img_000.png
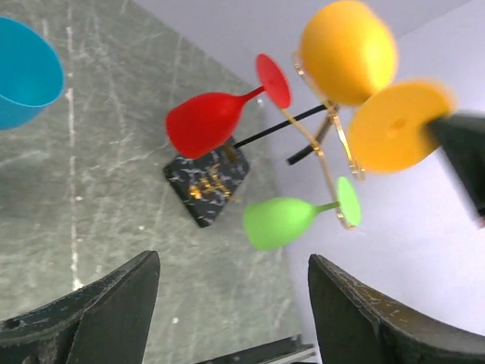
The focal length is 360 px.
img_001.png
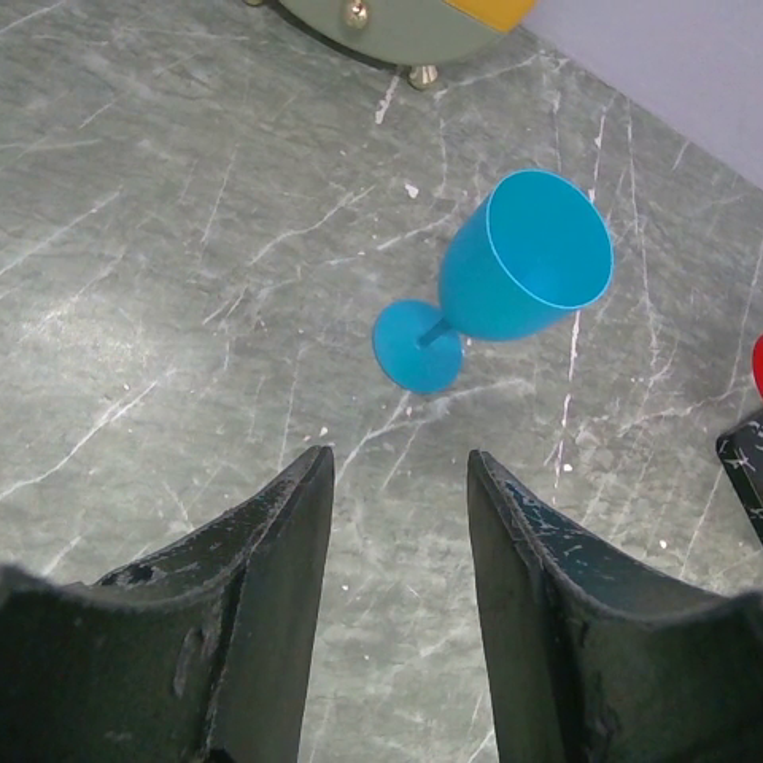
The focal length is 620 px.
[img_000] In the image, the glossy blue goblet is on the left.
